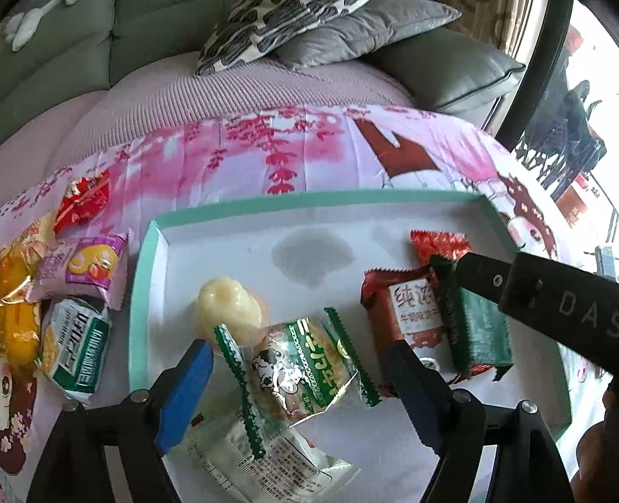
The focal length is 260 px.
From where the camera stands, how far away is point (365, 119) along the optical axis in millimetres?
315

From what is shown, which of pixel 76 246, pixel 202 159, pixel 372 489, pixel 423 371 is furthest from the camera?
pixel 202 159

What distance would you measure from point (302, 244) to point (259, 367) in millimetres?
105

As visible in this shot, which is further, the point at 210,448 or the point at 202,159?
the point at 202,159

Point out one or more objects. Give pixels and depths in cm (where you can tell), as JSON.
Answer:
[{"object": "pale yellow snack", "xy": [226, 304], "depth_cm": 12.5}, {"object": "clear white packet", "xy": [270, 462]}, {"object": "brown-red packet", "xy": [407, 313], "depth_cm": 14.1}, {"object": "green packet", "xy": [477, 325], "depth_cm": 12.4}, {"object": "green-and-clear cow-print snack", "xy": [300, 364]}]

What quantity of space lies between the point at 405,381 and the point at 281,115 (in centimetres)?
31.8

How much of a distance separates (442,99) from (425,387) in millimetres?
509

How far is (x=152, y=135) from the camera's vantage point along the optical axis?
0.273 meters

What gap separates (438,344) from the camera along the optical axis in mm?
131

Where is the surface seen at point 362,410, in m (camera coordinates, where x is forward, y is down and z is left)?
(0.131, 0.092, -0.032)

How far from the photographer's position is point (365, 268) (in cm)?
18.6

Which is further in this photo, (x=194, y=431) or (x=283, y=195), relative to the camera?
(x=283, y=195)

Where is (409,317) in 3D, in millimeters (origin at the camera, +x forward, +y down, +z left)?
(140, 37, -58)

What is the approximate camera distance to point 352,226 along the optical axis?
0.206 meters

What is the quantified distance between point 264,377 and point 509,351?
5.60 inches

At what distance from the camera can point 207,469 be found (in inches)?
3.56

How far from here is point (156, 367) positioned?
0.428 ft

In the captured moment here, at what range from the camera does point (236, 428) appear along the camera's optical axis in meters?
0.104
